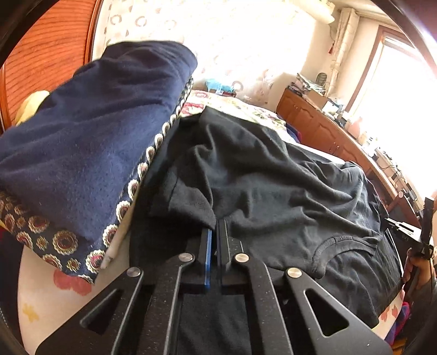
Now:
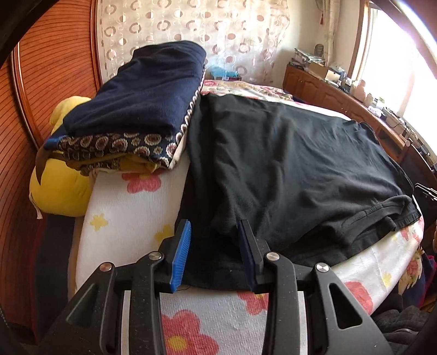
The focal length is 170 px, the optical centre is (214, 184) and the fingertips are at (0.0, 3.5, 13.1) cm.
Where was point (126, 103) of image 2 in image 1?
[39, 153]
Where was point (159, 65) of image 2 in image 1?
[119, 74]
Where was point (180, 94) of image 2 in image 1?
[118, 148]
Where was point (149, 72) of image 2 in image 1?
[103, 85]
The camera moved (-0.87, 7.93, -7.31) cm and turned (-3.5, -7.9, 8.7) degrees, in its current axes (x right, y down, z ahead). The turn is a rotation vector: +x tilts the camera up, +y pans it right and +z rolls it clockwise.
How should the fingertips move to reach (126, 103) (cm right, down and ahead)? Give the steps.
In image 1: (39, 153)
Lens distortion: too large to triangulate
Depth by eye ~ 14.8 cm
Right of the camera ~ -9.5 cm
Down from the camera ~ -8.6 cm
Offset = (right, down, depth) - fingertips = (-9.5, -8.6, 14.8) - (0.0, 3.5, 13.1) = (-9.5, -12.1, 1.7) cm
Would the fingertips close on that exact spot? no
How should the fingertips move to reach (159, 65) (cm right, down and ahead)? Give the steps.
In image 1: (119, 74)
Lens distortion: too large to triangulate
Depth by eye ~ 20.1 cm
Right of the camera ~ -8.3 cm
Down from the camera ~ -18.1 cm
Offset = (right, down, depth) - fingertips = (-8.3, -18.1, 20.1) - (0.0, 3.5, 13.1) = (-8.3, -21.6, 7.0) cm
Would the fingertips close on that exact spot? no
